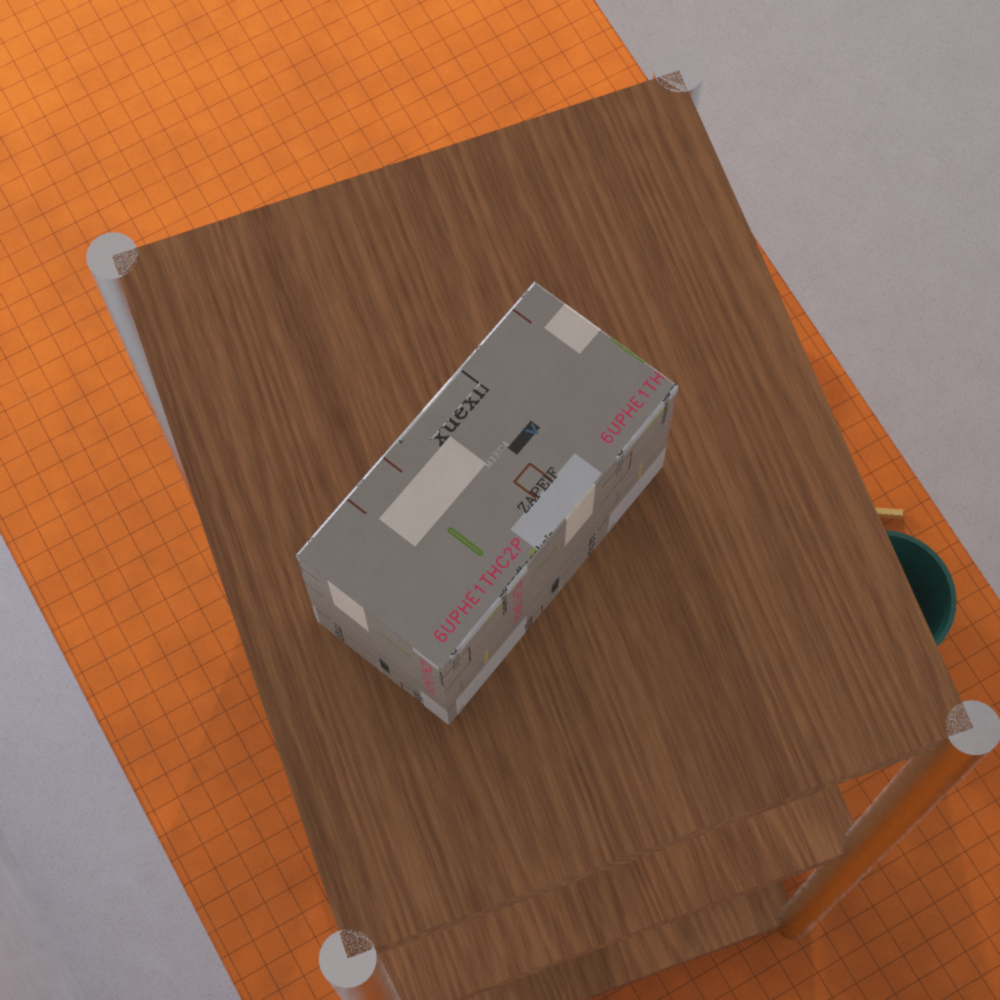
In this picture, how far from the camera is the box at pixel <489, 501>?
[A] 0.37m
[B] 1.29m
[C] 0.69m
[D] 0.20m
C

Estimate the extra distance from the camera to point <904, 552> compared with point <686, 500>.
[A] 0.20m
[B] 0.45m
B

What is the distance between the camera and point <894, 628>?
[A] 0.76m
[B] 0.35m
[C] 0.16m
A

Would you say point <8, 786> lies more than 4.8m from where the camera is?
[A] Yes
[B] No
B

Depth to point <704, 925>, please.
[A] 1.21m
[B] 0.62m
[C] 2.35m
A

Estimate the real-world distance between the box at pixel <489, 501> and point <948, 578>.
[A] 0.13m
[B] 0.27m
[C] 1.23m
[D] 0.58m
D

Give me the range from the camera to point <121, 471>.
[A] 1.32m
[B] 0.85m
A

